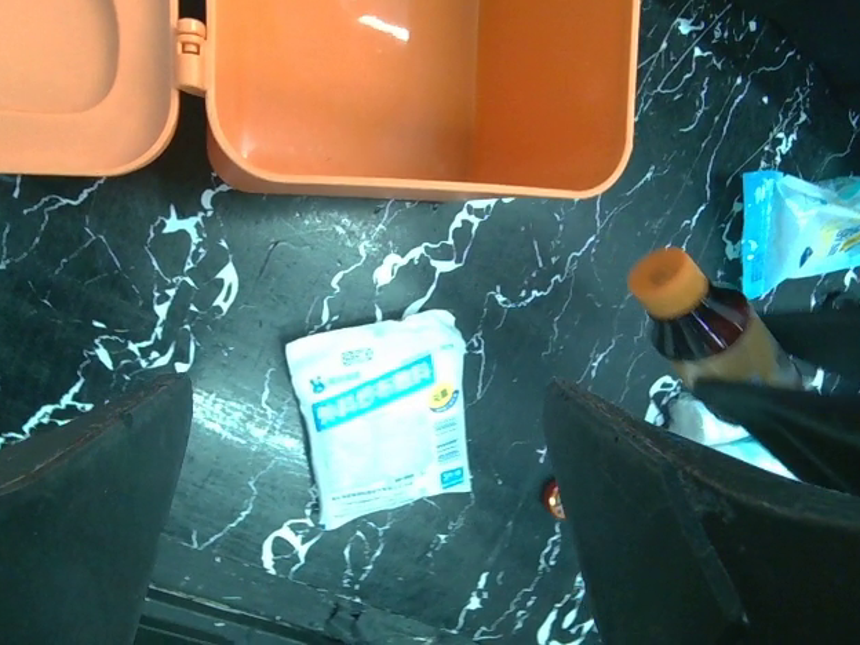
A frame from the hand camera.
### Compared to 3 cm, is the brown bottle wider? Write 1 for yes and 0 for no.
1

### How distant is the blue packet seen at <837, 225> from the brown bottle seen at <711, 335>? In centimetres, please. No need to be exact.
22

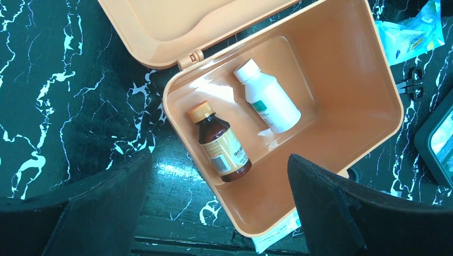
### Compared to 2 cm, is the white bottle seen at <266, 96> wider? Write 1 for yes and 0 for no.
1

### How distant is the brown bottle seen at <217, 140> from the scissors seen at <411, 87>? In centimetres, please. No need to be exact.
39

